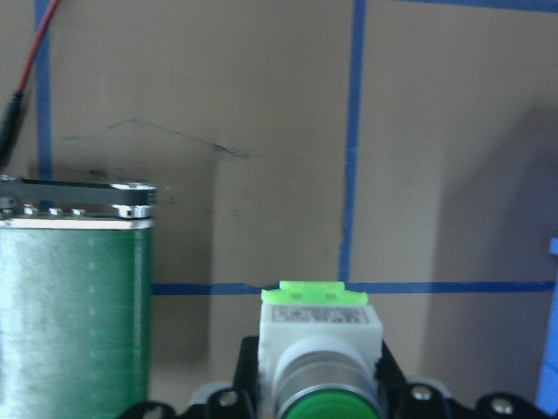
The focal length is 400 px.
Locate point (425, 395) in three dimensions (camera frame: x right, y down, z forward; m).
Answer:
(0.039, 0.051, 0.110)

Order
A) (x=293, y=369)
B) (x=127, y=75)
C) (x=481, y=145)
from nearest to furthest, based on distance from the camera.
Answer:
(x=293, y=369)
(x=127, y=75)
(x=481, y=145)

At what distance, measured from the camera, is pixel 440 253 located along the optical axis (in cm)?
34.8

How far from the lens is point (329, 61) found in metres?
0.316

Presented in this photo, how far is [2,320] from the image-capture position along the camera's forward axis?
25.3cm

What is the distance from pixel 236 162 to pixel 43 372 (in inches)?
7.65

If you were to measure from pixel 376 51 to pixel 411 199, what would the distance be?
4.83 inches

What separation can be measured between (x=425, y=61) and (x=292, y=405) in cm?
29.5

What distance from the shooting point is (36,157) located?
0.303m

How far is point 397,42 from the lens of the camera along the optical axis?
1.047 feet

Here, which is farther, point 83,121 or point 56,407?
point 83,121

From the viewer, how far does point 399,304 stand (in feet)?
1.148

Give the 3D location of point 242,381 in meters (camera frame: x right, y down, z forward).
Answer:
(-0.012, 0.053, 0.122)

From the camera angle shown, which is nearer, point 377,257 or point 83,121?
point 83,121

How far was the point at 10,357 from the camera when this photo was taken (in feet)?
0.840

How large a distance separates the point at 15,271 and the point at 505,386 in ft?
1.350

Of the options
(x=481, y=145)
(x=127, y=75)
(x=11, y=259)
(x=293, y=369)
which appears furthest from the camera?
(x=481, y=145)

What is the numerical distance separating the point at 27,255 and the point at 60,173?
81 mm

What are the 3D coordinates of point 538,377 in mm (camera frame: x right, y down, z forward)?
(239, 157, 374)

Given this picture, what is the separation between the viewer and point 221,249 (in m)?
0.327

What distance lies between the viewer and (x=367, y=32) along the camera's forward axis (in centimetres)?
31.6

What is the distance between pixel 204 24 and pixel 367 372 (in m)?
0.272

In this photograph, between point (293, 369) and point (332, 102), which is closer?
point (293, 369)
